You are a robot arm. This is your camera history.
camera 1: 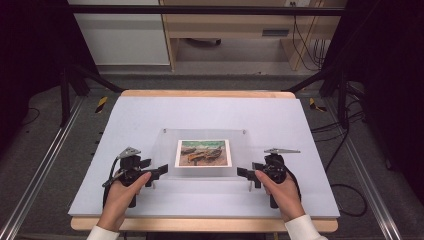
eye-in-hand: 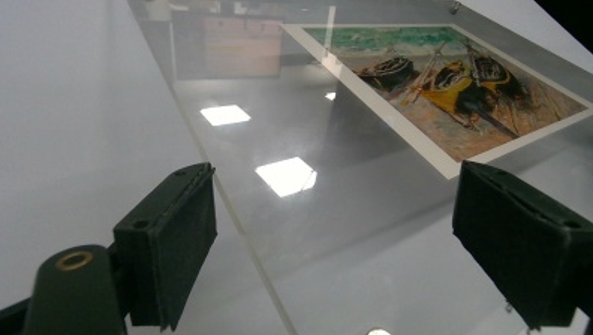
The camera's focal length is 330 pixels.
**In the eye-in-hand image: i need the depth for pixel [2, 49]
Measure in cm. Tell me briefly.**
The camera is 14.7 cm from pixel [2, 49].

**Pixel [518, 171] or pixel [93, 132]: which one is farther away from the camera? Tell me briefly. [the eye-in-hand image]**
Pixel [518, 171], it's more distant.

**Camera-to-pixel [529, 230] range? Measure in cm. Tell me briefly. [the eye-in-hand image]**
Roughly 6.9 cm.

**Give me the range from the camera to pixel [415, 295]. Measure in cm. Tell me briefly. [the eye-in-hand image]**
Roughly 15.5 cm.

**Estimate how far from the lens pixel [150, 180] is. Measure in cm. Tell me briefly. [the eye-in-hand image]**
I'd estimate 14.0 cm.

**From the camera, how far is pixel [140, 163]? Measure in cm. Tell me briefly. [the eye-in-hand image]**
It's about 14.2 cm away.

